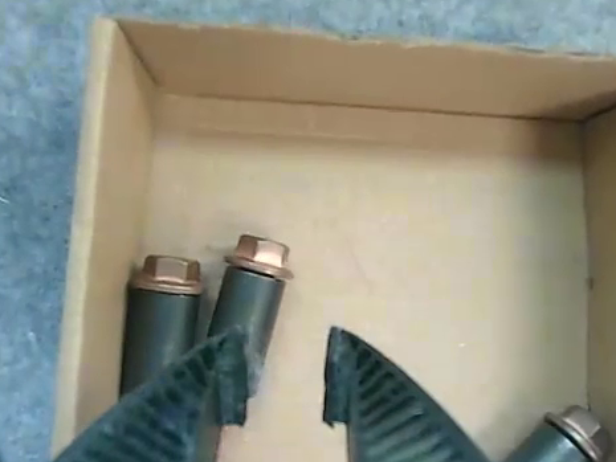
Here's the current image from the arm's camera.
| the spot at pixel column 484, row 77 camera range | 6.4 in |
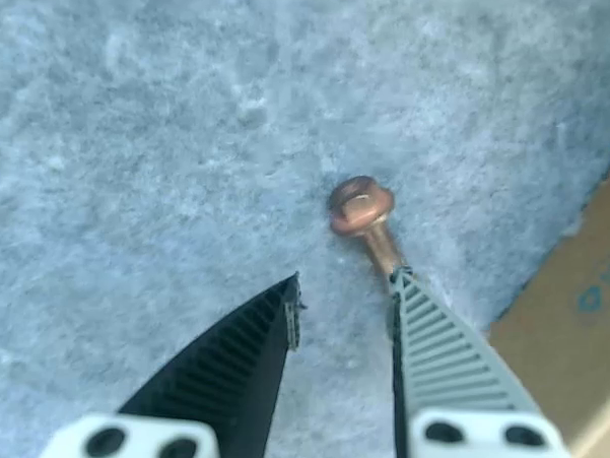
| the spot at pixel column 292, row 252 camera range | 5.7 in |
